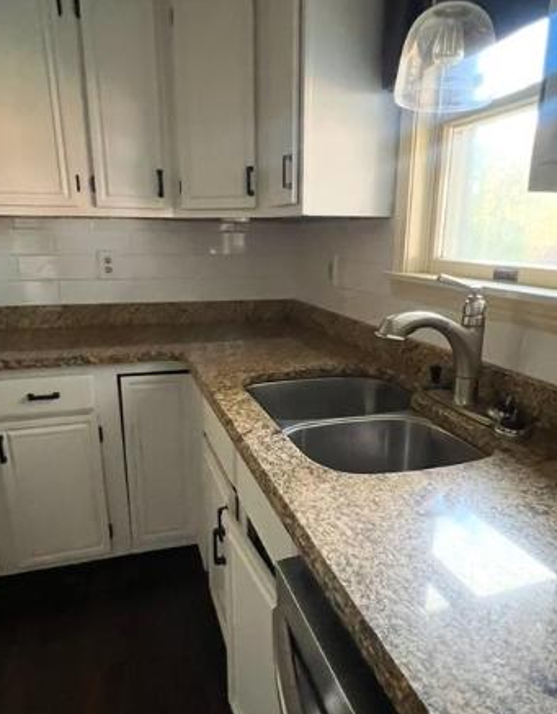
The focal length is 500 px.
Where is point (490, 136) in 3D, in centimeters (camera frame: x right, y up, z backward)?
(58, 60, -141)

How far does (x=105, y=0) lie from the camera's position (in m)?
1.90

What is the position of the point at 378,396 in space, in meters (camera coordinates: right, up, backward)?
(0.31, -0.13, -1.53)

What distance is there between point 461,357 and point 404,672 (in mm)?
819

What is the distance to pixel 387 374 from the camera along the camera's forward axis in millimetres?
1514

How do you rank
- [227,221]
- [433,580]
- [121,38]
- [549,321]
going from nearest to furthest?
[433,580], [549,321], [121,38], [227,221]

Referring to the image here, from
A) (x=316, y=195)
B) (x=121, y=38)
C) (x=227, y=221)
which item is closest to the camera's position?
(x=316, y=195)

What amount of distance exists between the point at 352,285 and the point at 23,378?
1.22 metres

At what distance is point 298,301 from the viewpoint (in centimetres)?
245

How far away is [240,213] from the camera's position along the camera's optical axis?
6.43 ft

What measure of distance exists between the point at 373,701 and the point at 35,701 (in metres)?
1.36

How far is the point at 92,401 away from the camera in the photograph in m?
1.84

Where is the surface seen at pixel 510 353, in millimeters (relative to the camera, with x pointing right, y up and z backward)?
(540, 2, -1161)

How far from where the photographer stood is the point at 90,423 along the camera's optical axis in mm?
1849

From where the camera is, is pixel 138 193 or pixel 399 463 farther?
pixel 138 193

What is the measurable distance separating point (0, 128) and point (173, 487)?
4.76 ft

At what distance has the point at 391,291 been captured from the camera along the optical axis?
1665mm

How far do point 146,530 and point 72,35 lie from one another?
1851mm

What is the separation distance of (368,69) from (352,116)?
138 millimetres

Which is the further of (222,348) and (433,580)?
(222,348)

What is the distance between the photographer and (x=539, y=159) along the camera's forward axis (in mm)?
707

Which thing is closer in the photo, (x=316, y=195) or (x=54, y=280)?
(x=316, y=195)

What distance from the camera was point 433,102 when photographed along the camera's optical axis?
1008 mm
